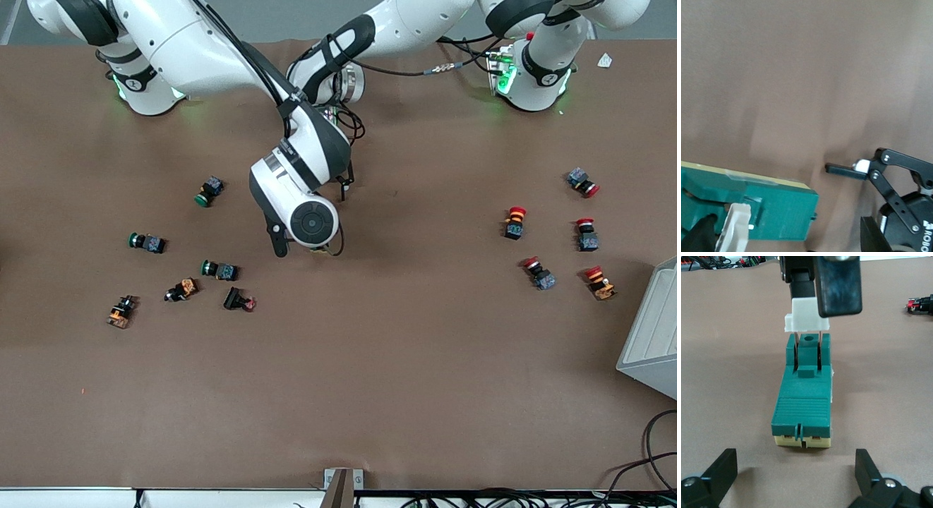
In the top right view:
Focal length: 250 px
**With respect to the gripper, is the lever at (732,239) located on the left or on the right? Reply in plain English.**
With respect to the fingers, the lever at (732,239) is located on the left.

